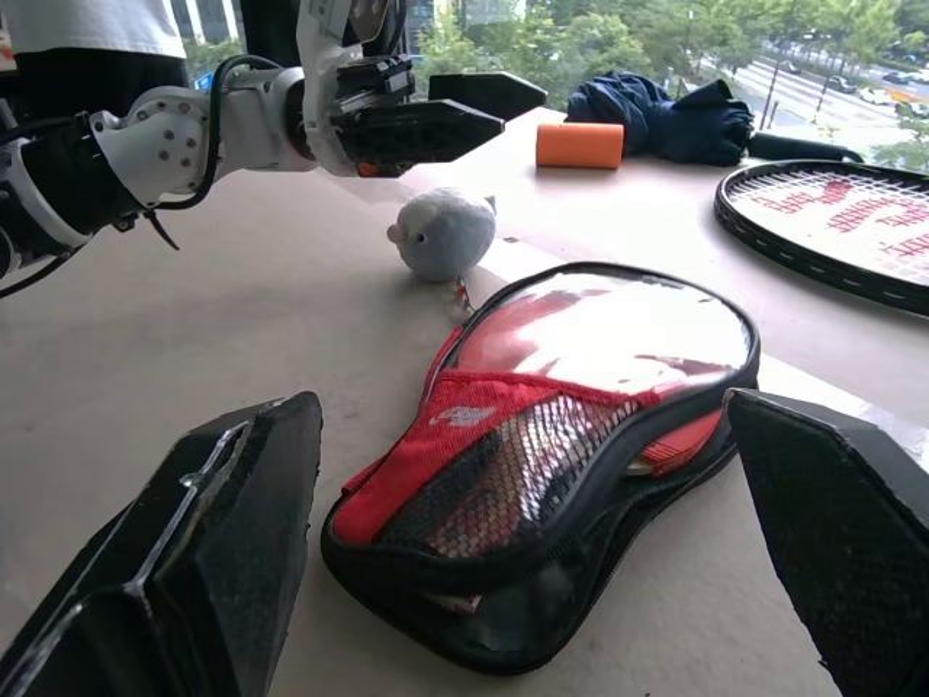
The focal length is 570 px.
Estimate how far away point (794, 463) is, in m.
0.080
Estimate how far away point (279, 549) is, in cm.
7.8
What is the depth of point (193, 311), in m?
0.404
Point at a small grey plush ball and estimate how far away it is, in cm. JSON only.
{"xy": [444, 234], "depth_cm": 38.3}
